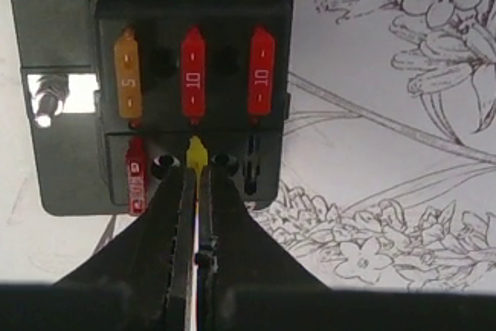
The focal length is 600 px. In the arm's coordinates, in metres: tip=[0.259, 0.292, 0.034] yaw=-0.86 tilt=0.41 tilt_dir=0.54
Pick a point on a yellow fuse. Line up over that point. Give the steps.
Yellow fuse: at (125, 49)
Where the gripper would land: (176, 122)
Error right in the picture ≈ -0.012 m
Error up in the picture ≈ 0.034 m
Picture right, in the arm's axes = (cos(yaw), sin(yaw)) = (cos(-0.86), sin(-0.86)) = (0.652, -0.758)
Picture up, in the arm's axes = (-sin(yaw), cos(yaw)) = (0.758, 0.652)
Move = error right × picture right + error up × picture up = -0.012 × (0.652, -0.758) + 0.034 × (0.758, 0.652) = (0.018, 0.031) m
New position = tip + move = (0.259, 0.292) + (0.018, 0.031) = (0.277, 0.323) m
Length of the move = √(0.018² + 0.031²) = 0.036 m
Already lined up (within 0.02 m)? 0.036 ≥ 0.02, so no
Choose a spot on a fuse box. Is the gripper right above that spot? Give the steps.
Fuse box: at (153, 31)
Where the gripper would land: (176, 122)
Error right in the picture ≈ -0.005 m
Error up in the picture ≈ 0.036 m
Picture right, in the arm's axes = (cos(yaw), sin(yaw)) = (cos(-0.86), sin(-0.86)) = (0.652, -0.758)
Picture up, in the arm's axes = (-sin(yaw), cos(yaw)) = (0.758, 0.652)
Move = error right × picture right + error up × picture up = -0.005 × (0.652, -0.758) + 0.036 × (0.758, 0.652) = (0.024, 0.027) m
New position = tip + move = (0.259, 0.292) + (0.024, 0.027) = (0.283, 0.319) m
Length of the move = √(0.024² + 0.027²) = 0.036 m
Lined up (within 0.02 m)? 0.036 ≥ 0.02, so no
